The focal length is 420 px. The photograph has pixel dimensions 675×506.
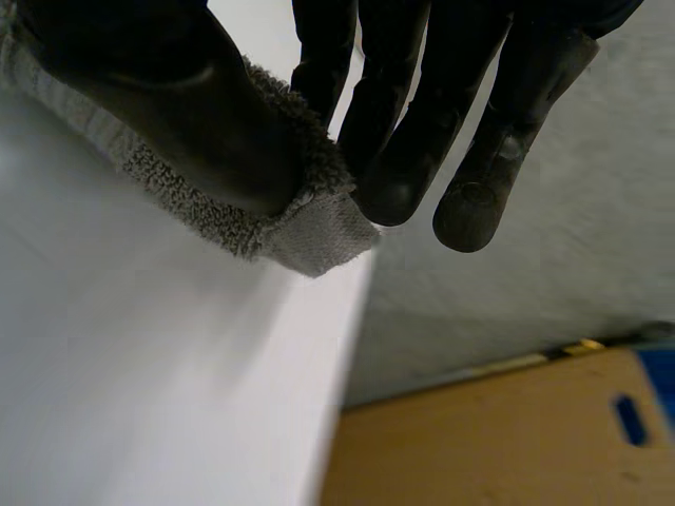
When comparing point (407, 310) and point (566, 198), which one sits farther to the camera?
point (407, 310)

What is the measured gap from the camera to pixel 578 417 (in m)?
0.751

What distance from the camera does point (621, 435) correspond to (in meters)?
0.699

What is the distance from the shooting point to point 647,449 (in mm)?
670

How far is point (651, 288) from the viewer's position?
28.18 inches

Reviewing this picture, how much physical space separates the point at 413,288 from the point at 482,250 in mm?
156

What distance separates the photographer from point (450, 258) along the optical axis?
2.453 feet

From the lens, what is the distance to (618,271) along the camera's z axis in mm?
707

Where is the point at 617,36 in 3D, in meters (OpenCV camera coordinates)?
(0.351, -0.264, 0.509)

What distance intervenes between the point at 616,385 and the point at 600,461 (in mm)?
143

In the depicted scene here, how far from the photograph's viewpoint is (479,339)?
872mm

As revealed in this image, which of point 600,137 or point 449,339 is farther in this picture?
point 449,339

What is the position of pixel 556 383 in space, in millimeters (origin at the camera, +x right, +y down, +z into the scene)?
(439, 264, 814)

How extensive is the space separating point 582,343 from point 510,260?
0.268 meters

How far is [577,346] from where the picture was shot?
846 millimetres

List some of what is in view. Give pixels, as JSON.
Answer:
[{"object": "towel", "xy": [306, 227]}]
